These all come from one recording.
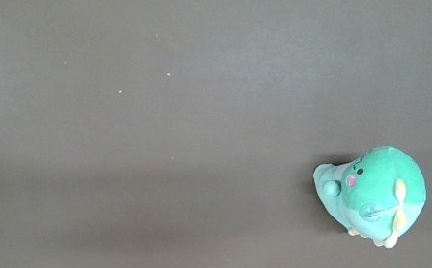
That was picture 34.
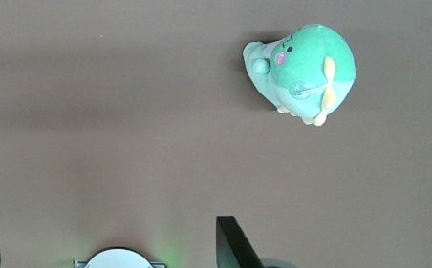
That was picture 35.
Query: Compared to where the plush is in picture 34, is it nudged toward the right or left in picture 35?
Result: Left
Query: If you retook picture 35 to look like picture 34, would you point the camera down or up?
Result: Up
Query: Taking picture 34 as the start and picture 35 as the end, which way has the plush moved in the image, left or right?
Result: Left
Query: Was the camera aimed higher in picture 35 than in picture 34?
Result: No
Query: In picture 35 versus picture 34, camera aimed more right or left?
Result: Right
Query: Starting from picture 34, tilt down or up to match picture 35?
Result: Down
